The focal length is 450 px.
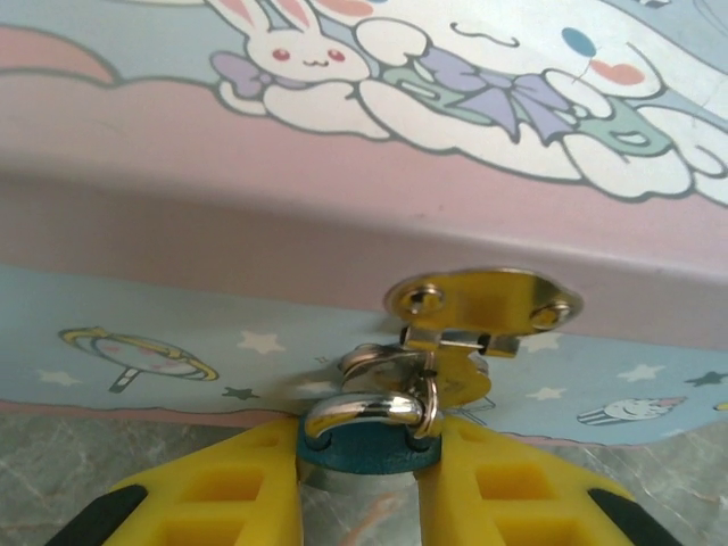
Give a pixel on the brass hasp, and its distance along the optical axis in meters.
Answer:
(484, 302), 0.054 meters

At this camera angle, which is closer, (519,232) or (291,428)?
(519,232)

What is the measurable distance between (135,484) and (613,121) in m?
0.086

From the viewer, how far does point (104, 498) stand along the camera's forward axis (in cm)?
6.1

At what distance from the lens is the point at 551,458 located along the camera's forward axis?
72 mm

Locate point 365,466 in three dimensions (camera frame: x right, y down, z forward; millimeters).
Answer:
(1, 33, 77)

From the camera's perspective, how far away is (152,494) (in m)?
0.062

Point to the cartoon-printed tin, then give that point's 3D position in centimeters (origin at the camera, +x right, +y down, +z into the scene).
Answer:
(171, 228), at (-1.8, -0.5, 4.4)

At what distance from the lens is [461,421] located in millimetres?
87

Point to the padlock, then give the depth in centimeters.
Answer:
(370, 447), 7.8 centimeters

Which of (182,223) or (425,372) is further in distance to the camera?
(425,372)

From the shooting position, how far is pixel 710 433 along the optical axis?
0.167m

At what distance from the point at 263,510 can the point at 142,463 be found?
8.2 cm

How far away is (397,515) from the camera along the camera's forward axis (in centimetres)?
13.4

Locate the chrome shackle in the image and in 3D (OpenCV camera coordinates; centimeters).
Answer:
[366,410], at (0.1, 2.2, 7.1)

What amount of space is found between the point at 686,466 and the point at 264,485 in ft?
0.551

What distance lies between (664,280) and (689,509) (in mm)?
155

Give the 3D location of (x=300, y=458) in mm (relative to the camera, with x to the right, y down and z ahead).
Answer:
(-10, 32, 77)

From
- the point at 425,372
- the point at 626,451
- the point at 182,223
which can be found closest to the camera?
the point at 182,223

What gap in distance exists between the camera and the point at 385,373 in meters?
0.069

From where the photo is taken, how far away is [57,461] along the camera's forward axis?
118 millimetres
